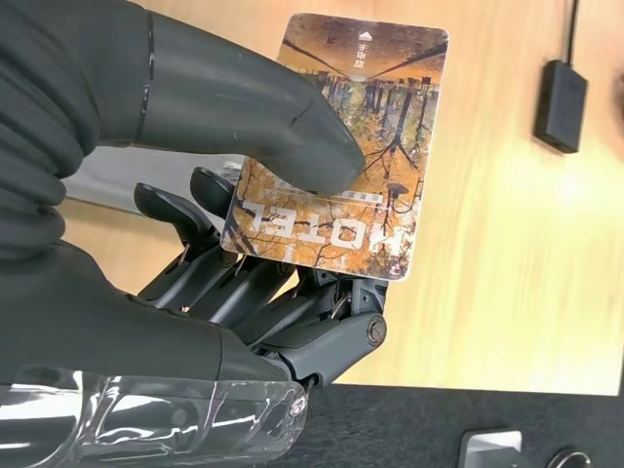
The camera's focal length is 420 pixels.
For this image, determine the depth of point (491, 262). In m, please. 0.337 metres
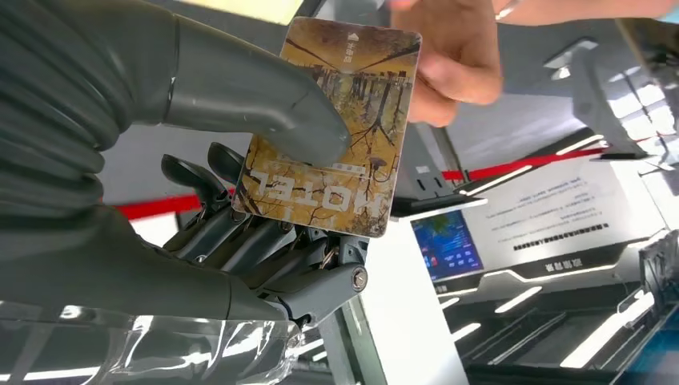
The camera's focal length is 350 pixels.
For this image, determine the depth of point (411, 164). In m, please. 1.306 metres
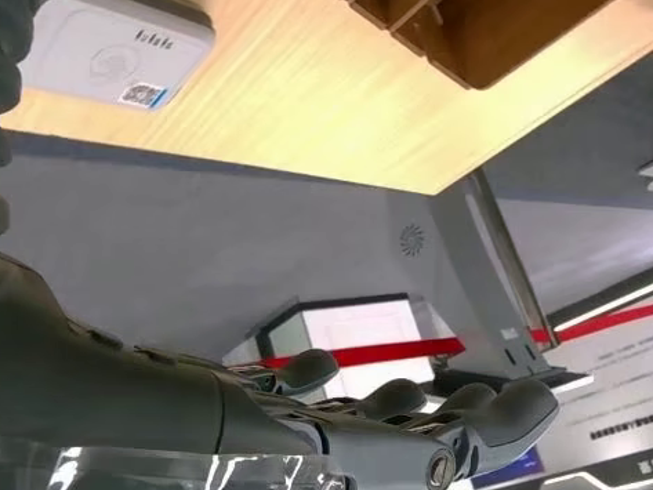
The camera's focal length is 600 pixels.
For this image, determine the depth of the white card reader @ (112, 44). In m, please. 0.365 metres
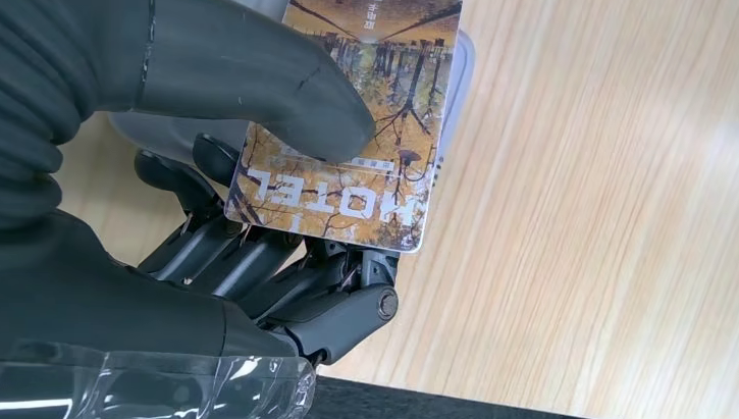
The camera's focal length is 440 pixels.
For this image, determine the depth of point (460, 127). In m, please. 0.220 metres
